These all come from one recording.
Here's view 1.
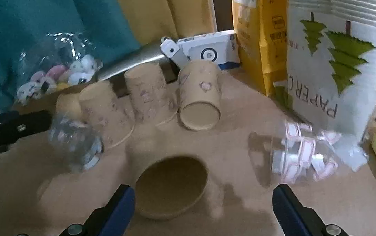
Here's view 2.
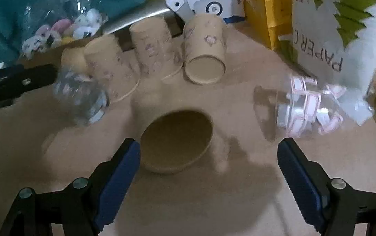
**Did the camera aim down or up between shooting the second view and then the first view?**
Up.

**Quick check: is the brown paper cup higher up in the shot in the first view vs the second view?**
No.

